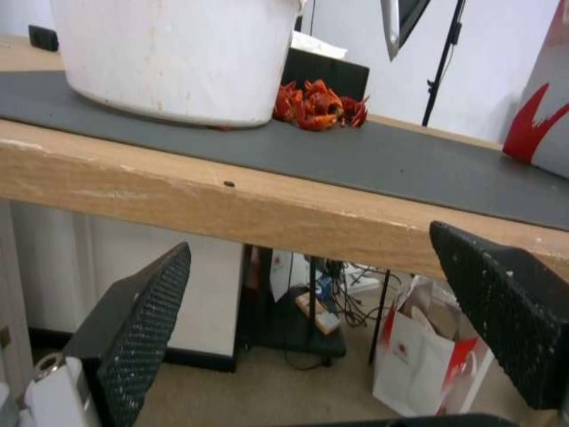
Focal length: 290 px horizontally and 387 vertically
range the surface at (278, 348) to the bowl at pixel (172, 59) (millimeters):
1030
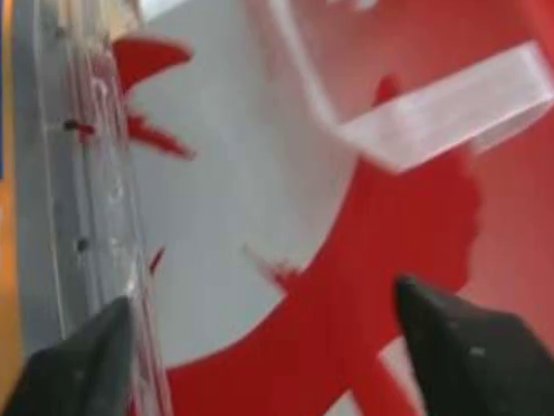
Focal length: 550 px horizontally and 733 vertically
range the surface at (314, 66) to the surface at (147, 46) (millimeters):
128
